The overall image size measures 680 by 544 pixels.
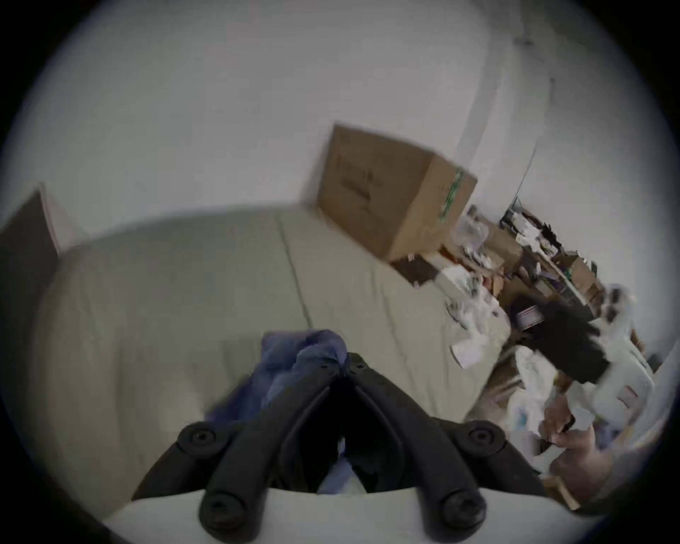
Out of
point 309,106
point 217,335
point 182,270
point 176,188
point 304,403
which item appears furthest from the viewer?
point 309,106

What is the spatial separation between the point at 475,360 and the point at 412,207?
0.576 m

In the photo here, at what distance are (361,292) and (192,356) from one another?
503 millimetres

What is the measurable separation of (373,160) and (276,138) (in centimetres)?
46.0

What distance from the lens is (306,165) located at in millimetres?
963

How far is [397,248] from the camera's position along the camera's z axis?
809mm

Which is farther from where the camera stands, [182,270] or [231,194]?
[231,194]

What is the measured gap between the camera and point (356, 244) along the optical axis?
877mm

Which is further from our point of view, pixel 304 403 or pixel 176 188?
pixel 176 188

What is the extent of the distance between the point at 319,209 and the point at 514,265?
156.9 cm

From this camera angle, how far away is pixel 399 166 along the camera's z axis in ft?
2.173

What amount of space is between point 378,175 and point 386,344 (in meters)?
0.636

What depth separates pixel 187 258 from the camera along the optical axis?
53.1 centimetres

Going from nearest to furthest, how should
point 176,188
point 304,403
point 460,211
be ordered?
point 304,403 → point 176,188 → point 460,211

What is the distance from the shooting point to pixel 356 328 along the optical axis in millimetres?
519

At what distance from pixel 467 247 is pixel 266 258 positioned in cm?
118.2

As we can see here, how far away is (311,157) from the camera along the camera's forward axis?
94.6cm

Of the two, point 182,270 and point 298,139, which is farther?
point 298,139

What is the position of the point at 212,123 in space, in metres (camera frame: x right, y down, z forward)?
(-0.517, -0.604, 0.561)

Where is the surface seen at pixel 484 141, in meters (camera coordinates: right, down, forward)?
(1.518, -1.375, 1.464)

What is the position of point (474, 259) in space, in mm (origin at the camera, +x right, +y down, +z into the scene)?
(862, -82, 1104)

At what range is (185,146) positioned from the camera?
0.553 meters

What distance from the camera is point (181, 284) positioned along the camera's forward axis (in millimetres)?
449
